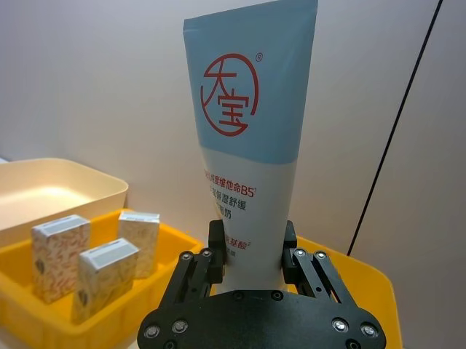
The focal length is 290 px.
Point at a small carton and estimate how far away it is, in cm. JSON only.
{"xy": [60, 239], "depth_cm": 35.9}
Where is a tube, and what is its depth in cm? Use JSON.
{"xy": [248, 54], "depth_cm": 11.5}
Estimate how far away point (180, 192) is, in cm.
57.8
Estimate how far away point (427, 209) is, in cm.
40.4
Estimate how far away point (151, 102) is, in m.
0.573
